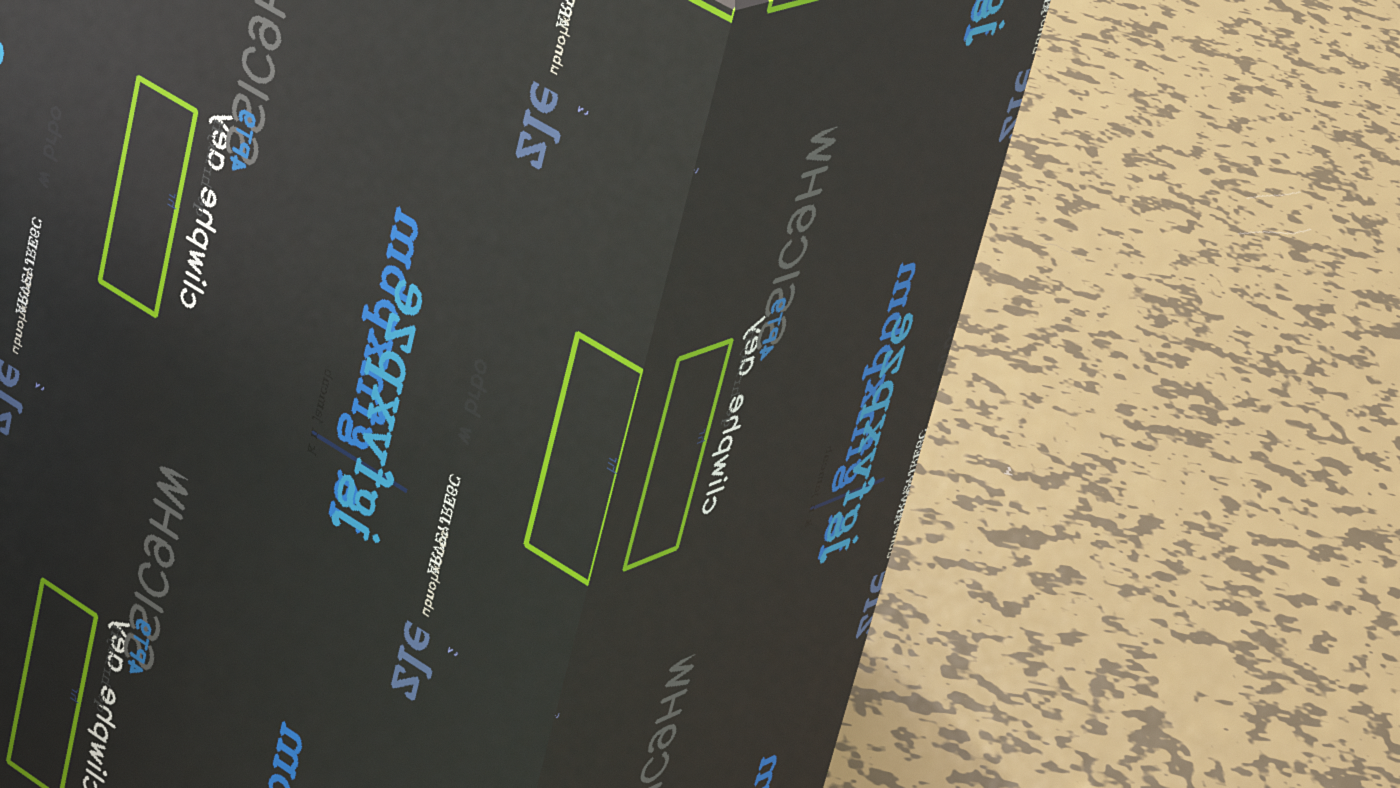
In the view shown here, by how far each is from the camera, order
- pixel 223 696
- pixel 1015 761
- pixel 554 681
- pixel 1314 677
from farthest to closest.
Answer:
1. pixel 1314 677
2. pixel 1015 761
3. pixel 223 696
4. pixel 554 681

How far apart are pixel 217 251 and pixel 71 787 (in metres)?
0.075

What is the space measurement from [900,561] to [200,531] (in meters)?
0.232

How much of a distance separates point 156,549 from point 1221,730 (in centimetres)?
23.6

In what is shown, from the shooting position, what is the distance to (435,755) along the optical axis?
19.16 inches

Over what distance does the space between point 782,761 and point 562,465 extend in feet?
0.235

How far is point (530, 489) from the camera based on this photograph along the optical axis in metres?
0.469

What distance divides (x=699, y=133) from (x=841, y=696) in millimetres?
105

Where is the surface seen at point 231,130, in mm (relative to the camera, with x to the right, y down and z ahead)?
(-52, -29, 484)

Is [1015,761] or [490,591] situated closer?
[490,591]

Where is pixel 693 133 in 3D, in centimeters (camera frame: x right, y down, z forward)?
(-0.1, -2.6, 44.4)

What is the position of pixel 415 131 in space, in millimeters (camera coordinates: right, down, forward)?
(-30, -28, 468)

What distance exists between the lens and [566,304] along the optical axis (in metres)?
0.460

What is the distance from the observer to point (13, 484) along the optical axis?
52.0 cm

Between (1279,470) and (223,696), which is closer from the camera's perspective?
(223,696)

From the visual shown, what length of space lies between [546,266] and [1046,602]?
0.268m

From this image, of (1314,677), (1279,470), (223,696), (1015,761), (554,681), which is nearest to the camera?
(554,681)

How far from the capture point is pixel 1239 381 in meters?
0.809

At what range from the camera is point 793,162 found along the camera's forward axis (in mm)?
460

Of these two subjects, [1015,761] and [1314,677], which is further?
[1314,677]

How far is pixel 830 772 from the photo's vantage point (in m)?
0.651

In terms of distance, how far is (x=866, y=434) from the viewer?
501 mm

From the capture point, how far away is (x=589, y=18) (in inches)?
17.69
